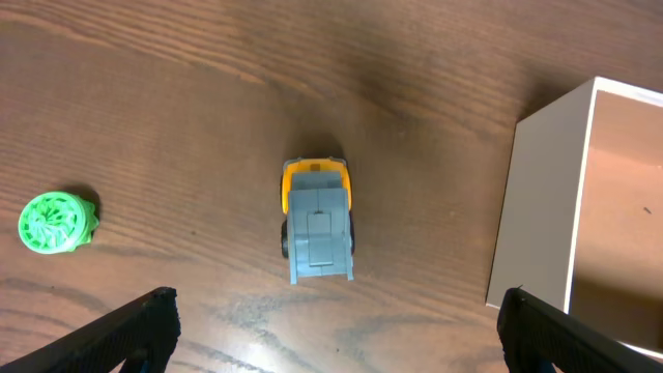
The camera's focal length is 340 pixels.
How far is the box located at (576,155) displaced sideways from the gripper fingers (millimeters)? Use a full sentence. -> Measured left/right from the fingertips, the box sits 176 mm right.
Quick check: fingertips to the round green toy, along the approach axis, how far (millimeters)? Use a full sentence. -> Projected onto the approach axis, the distance from the fingertips to the round green toy comes to 165 mm.
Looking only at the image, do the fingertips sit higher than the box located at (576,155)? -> No.
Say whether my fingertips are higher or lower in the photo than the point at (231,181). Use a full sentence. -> In the photo, the fingertips appear lower than the point at (231,181).
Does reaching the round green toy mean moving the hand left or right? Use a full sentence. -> With respect to the fingers, the round green toy is located on the left.
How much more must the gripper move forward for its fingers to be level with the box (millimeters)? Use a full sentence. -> In the gripper's forward direction, the gap from the tips to the box measures 157 mm.
